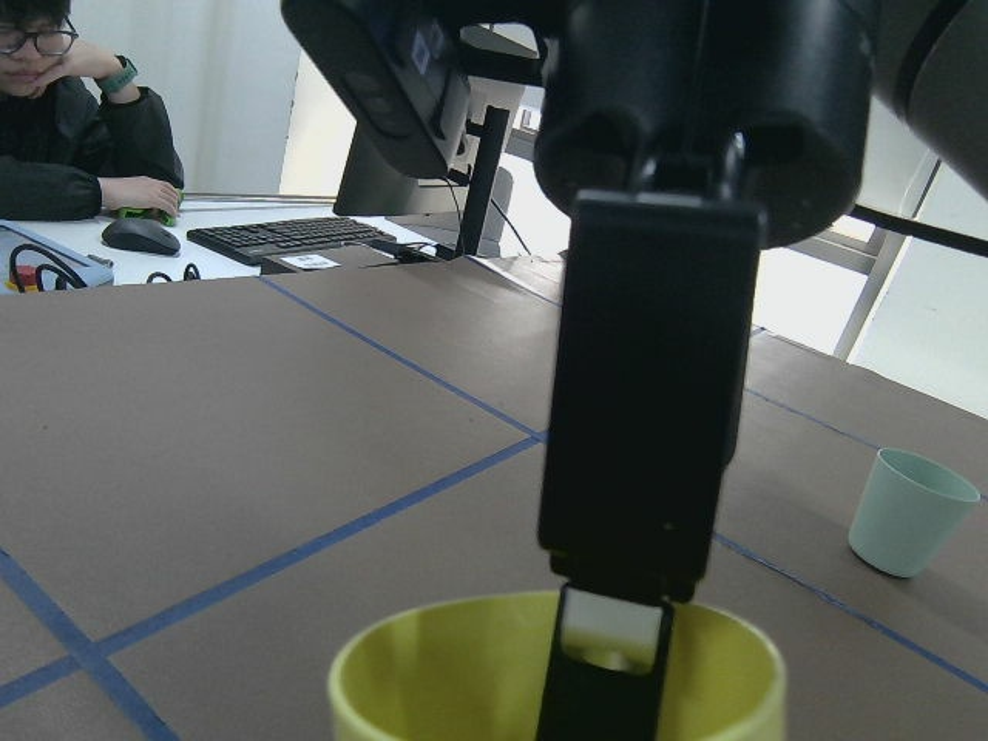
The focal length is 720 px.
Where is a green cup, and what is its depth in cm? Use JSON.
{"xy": [914, 500], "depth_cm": 55.1}
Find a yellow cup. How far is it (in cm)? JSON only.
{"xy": [451, 670], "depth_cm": 14.8}
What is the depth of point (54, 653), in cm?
31.5
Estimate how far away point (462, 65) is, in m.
0.207
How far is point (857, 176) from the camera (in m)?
0.143
